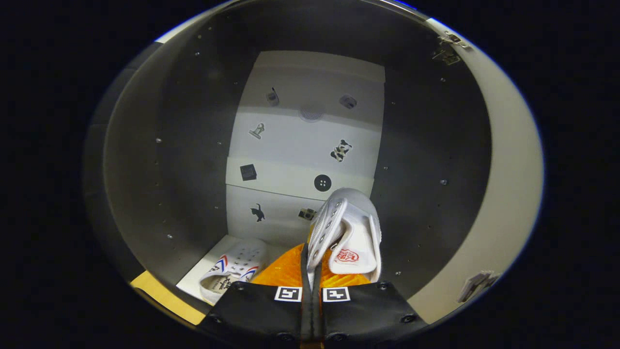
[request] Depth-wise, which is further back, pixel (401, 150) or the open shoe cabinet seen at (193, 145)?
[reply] pixel (401, 150)
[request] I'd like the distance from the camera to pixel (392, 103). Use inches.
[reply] ~10.9 inches
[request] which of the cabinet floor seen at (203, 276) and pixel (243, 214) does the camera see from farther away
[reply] pixel (243, 214)
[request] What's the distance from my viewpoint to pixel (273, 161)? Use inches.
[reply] ~13.4 inches
